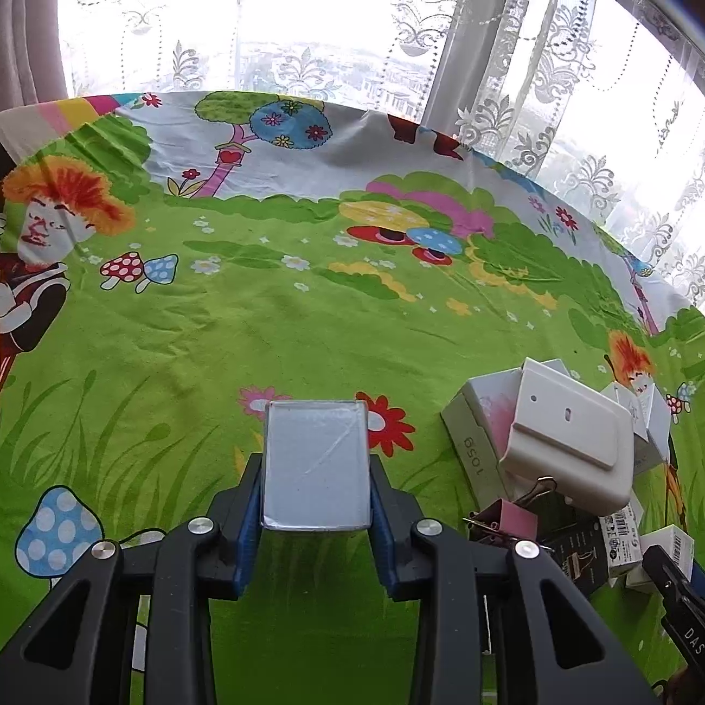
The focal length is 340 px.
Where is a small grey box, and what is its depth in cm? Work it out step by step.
Pixel: (316, 454)
Endpoints: (263, 466), (368, 466)
Span in pixels = 368 - 263 = 105 px
Actual span: about 3.2 cm
Depth = focal length * actual span / span in pixels = 340 * 3.2 / 105 = 10.4 cm
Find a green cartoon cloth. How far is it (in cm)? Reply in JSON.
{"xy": [190, 260], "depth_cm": 21.5}
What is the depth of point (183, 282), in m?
0.203
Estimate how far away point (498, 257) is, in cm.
28.2
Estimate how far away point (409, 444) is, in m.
0.164
